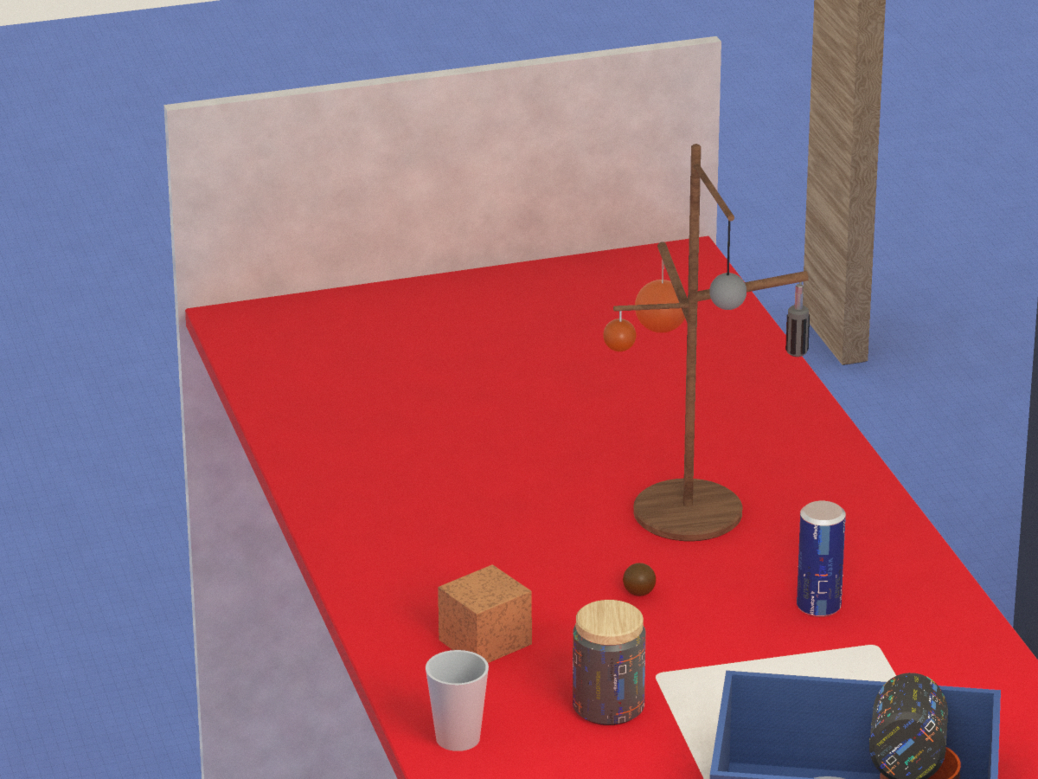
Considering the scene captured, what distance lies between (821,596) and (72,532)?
7.418 ft

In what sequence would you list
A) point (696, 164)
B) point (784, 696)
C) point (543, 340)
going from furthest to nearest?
point (543, 340)
point (696, 164)
point (784, 696)

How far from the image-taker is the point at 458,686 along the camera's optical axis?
13.030 feet

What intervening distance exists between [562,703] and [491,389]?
74.7 centimetres

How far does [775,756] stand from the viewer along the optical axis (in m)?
3.986

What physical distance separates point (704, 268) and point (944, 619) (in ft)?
3.105

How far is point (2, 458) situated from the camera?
21.099 ft

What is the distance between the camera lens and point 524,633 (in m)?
4.200

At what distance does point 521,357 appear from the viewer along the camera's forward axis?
483.3 cm

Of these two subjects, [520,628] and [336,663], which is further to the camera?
[336,663]

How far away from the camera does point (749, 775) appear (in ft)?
12.384

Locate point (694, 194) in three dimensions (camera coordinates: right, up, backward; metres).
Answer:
(0.207, 0.231, -4.254)

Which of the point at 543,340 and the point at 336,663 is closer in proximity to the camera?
the point at 543,340

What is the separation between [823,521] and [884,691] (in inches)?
15.01

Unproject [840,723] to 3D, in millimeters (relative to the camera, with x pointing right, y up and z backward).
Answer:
(353, -367, -3953)

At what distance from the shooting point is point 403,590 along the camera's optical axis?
4.320 meters

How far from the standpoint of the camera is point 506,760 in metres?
4.009
